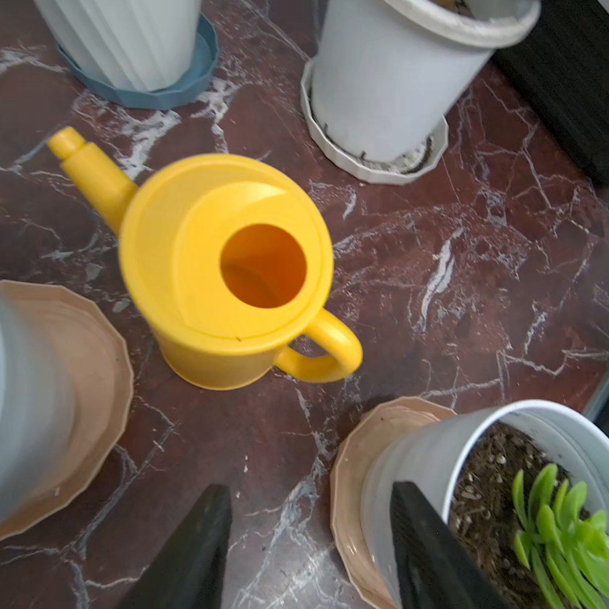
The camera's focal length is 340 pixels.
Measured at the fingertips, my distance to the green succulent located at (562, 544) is one hundred fifty-two millimetres.
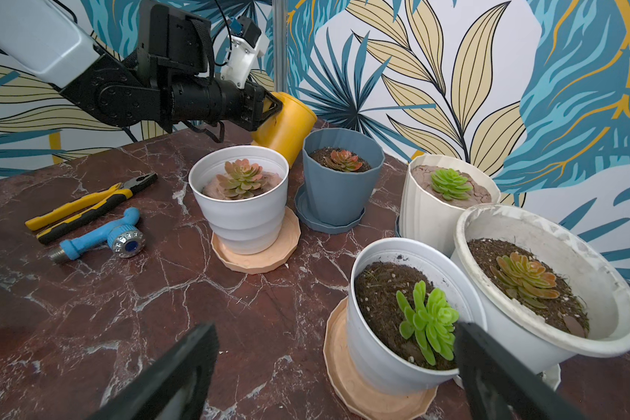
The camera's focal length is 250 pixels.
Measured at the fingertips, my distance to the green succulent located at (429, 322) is one hundred eighty-six millimetres.
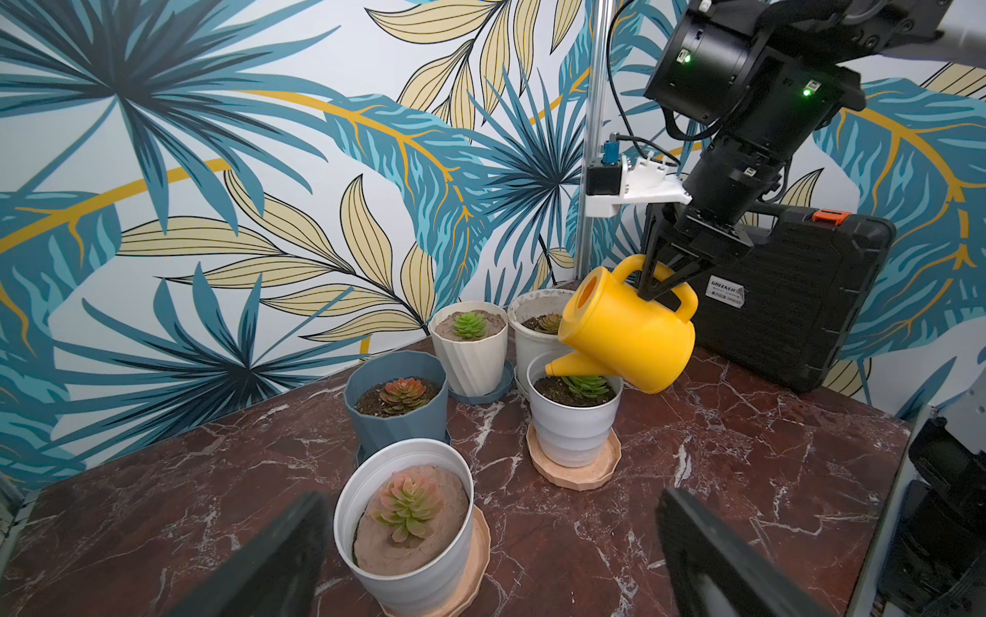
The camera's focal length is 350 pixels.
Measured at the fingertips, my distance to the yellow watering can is three hundred six millimetres.
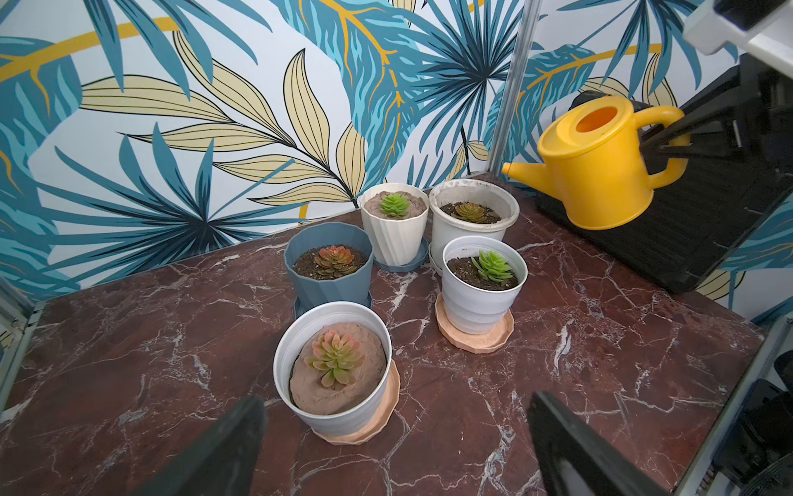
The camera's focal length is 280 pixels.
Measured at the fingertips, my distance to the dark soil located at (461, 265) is three hundred ninety-six millimetres.
